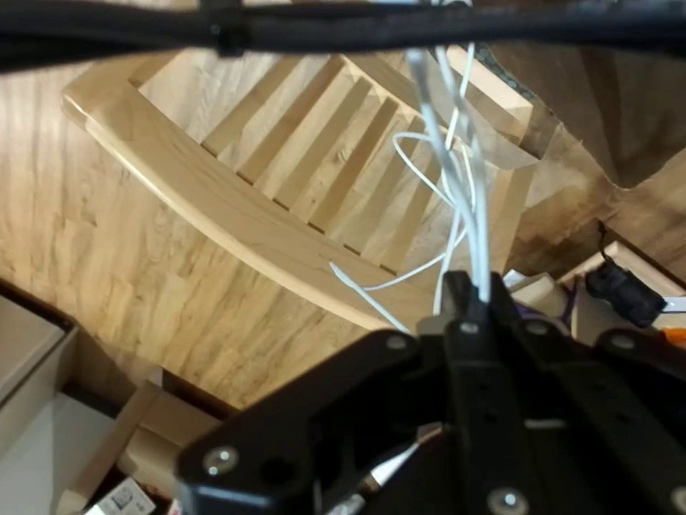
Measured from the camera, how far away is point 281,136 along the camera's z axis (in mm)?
597

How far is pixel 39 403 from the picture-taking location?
9.684ft

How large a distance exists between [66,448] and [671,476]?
3489 mm

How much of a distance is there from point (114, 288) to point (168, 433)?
79.3 centimetres

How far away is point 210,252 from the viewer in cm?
202.3

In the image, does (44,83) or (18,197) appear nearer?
(44,83)

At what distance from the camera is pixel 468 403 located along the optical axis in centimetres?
9.2

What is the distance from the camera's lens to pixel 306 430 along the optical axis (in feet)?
0.307

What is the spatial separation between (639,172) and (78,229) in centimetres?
224.1

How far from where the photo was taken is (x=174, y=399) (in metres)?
2.848

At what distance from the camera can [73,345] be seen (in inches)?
116.91

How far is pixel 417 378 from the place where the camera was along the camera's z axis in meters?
0.120

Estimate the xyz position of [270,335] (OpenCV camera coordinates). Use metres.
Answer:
(-0.306, 0.330, 2.259)

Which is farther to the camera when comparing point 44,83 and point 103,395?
point 103,395

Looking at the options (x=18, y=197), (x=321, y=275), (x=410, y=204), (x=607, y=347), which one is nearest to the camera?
(x=607, y=347)

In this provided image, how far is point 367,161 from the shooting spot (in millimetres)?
640

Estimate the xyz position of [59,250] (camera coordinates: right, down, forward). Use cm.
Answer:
(-122.3, -3.0, 237.1)

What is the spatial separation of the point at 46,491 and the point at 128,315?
1100 millimetres

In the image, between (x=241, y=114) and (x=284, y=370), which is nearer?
(x=241, y=114)

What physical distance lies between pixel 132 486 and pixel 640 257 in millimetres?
2228

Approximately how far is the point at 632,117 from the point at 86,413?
3.482 m

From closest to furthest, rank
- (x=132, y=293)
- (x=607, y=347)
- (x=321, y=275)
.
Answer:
(x=607, y=347) < (x=321, y=275) < (x=132, y=293)

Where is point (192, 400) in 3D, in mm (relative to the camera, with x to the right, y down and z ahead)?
(-821, 784, 2947)
